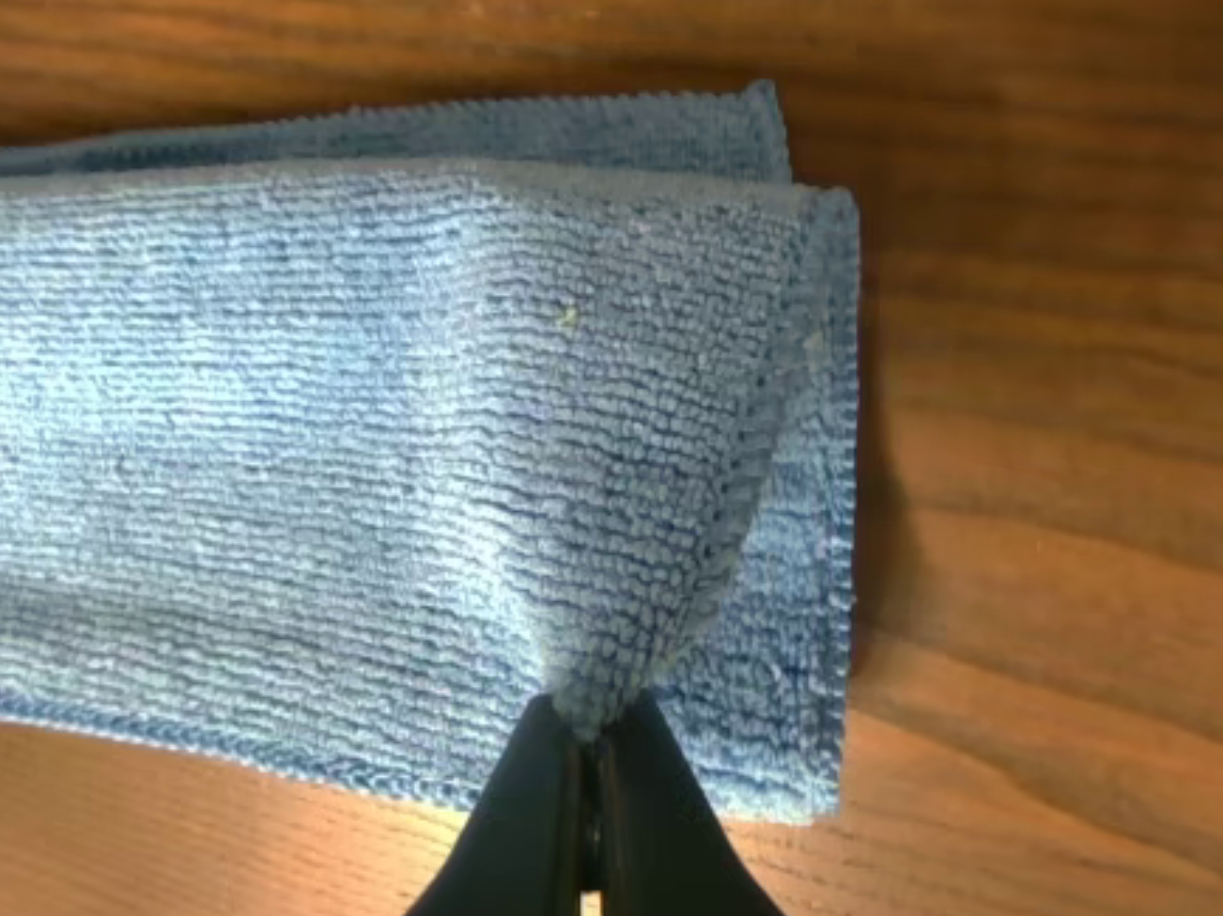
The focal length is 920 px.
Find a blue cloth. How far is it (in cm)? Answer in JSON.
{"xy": [252, 443], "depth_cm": 14.3}
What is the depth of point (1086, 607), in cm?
13.6
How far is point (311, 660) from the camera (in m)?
0.144
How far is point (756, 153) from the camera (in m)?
0.129
